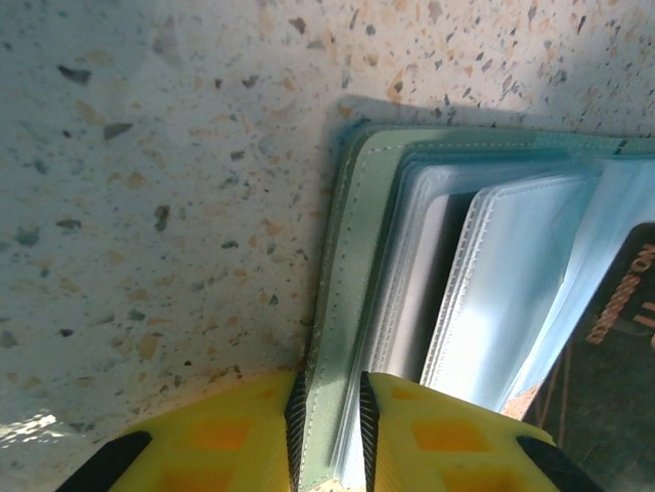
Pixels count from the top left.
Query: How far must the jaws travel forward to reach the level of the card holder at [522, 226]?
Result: 0.017 metres more.
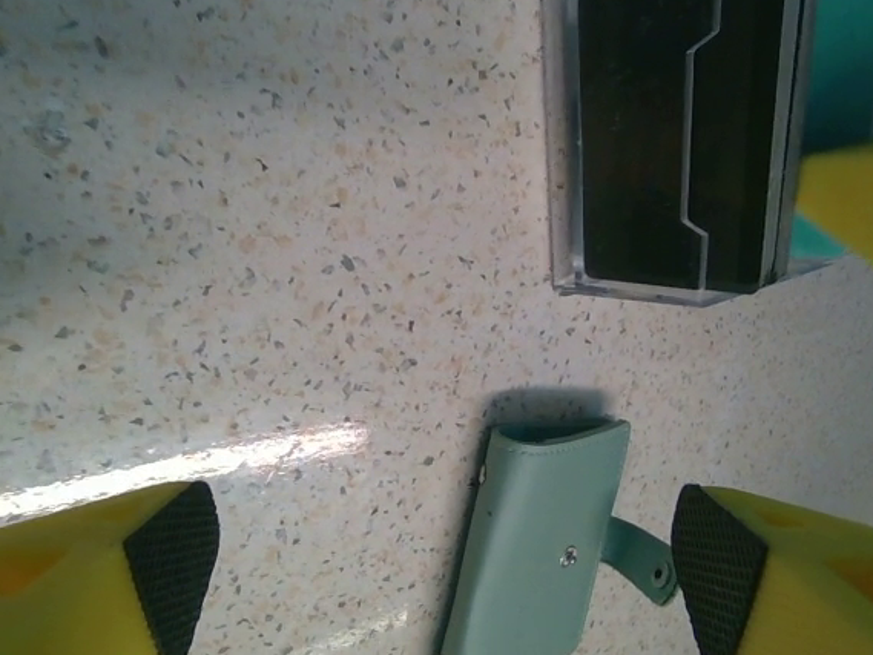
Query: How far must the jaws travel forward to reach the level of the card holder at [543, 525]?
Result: 0.086 metres more.
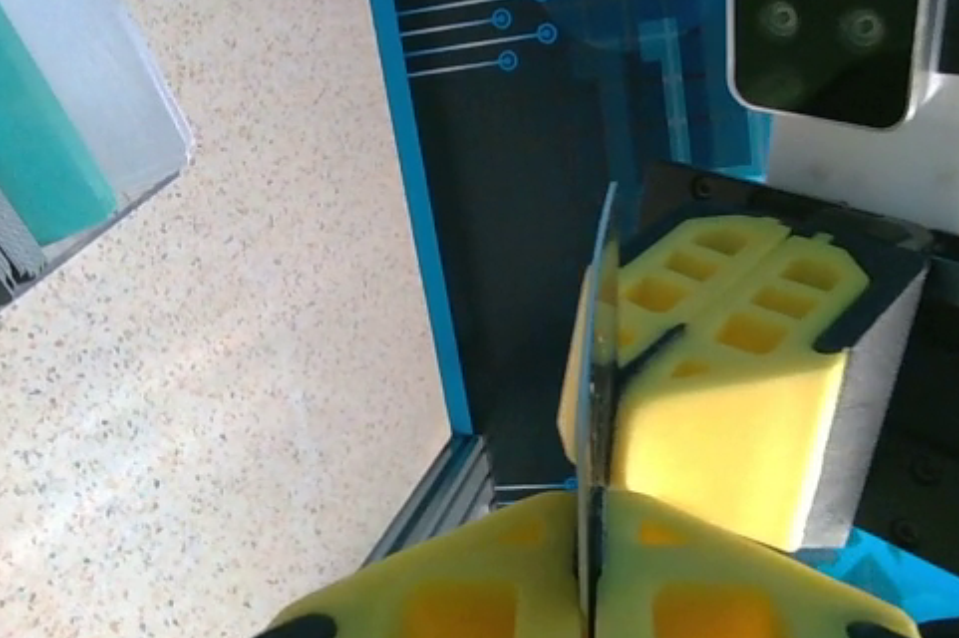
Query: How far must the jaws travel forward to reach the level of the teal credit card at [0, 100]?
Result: 0.166 metres more.
